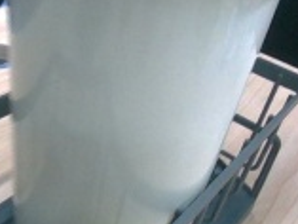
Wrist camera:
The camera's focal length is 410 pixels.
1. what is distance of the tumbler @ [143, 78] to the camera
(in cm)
12.0 cm.
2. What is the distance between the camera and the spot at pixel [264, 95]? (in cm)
41.9 cm.
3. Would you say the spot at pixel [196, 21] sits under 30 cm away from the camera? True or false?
True.
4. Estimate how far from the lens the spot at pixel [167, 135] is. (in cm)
13.3 cm.
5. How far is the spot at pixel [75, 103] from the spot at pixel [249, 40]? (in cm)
5.8 cm.
